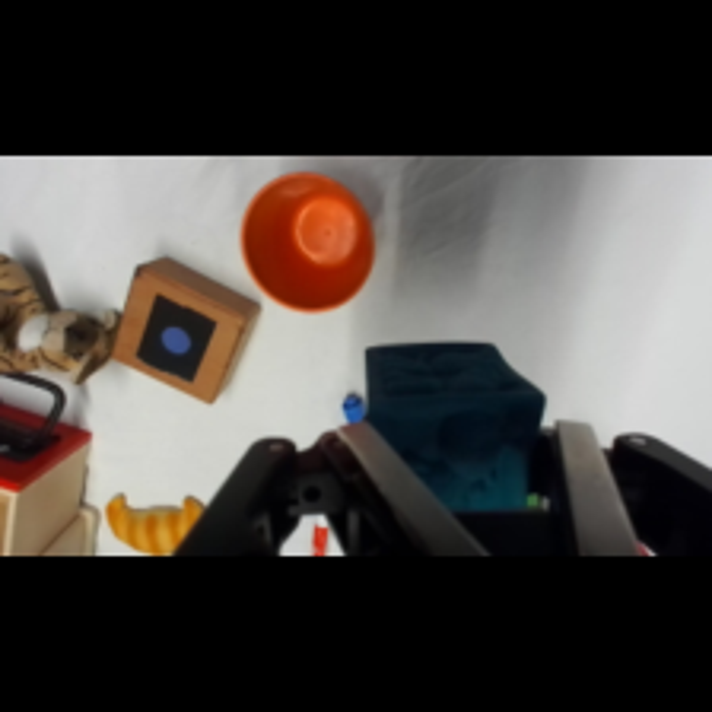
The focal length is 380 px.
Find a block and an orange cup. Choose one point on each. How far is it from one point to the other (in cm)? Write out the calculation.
Block: at (182, 328), depth ≈ 29.6 cm
Orange cup: at (306, 239), depth ≈ 29.6 cm
Difference in the image plane ≈ 11.8 cm
Depth difference = 29.6 - 29.6 = 0.0 cm
Straight-line distance = √(difference in the image plane² + depth difference²) = √(11.8² + 0.0²) = 11.8 cm
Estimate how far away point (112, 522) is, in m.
0.413
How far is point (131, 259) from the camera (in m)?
0.317
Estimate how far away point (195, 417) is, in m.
0.372
